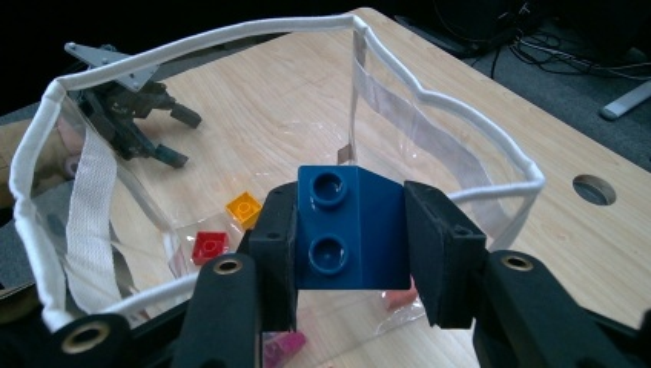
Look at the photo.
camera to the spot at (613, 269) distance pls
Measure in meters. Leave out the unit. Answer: 0.36
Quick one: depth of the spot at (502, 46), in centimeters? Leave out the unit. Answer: 175
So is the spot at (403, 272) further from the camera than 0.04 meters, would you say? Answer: yep
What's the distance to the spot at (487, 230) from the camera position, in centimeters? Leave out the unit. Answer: 22
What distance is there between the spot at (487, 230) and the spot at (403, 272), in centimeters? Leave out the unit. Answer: 16
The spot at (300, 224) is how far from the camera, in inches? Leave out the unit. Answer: 3
